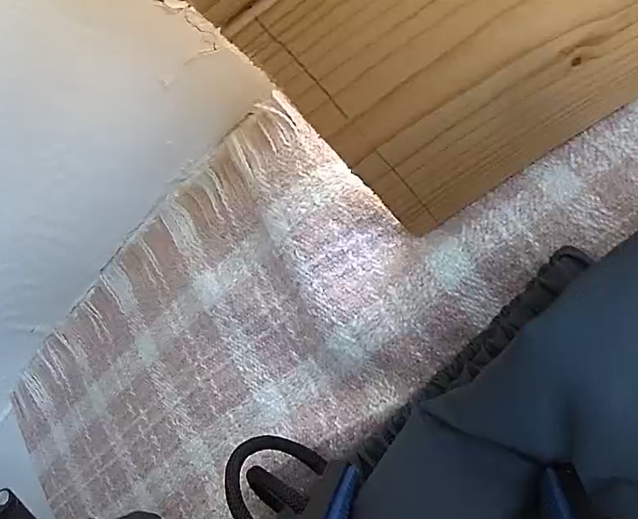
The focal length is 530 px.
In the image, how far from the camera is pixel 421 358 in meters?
0.232

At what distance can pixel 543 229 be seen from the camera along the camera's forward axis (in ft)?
0.743

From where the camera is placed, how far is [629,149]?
0.215m

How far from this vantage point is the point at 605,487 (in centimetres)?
10.2

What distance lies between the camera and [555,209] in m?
0.226
